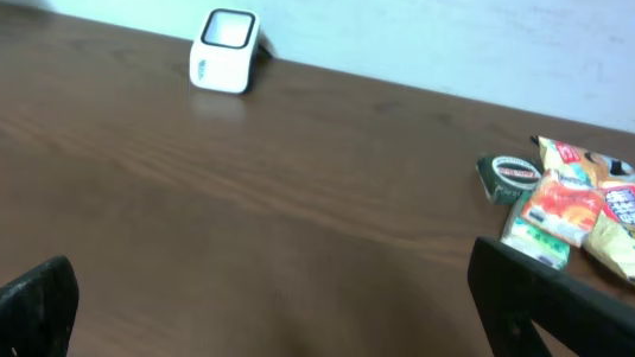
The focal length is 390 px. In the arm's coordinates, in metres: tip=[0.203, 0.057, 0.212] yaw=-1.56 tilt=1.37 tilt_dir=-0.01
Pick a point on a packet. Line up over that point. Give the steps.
Packet: pixel (522, 237)
Where the gripper would land: below the picture
Gap right in the picture: about 0.268 m
Gap up in the picture: about 0.191 m
Picture right, in the arm's axes = (cos(yaw), sin(yaw)) = (cos(-1.56), sin(-1.56)) = (0.011, -1.000)
Picture up, in the arm's axes = (-sin(yaw), cos(yaw)) = (1.000, 0.011)
Move = gap right * picture right + gap up * picture up = 0.268 * (0.011, -1.000) + 0.191 * (1.000, 0.011) = (0.194, -0.266) m
Target = tip + move = (0.203, 0.057) + (0.194, -0.266) = (0.397, -0.209) m
Distance to move = sqrt(0.194^2 + (-0.266)^2) = 0.329 m
Lined up already (within 0.02 m)? 0.329 >= 0.02, so no
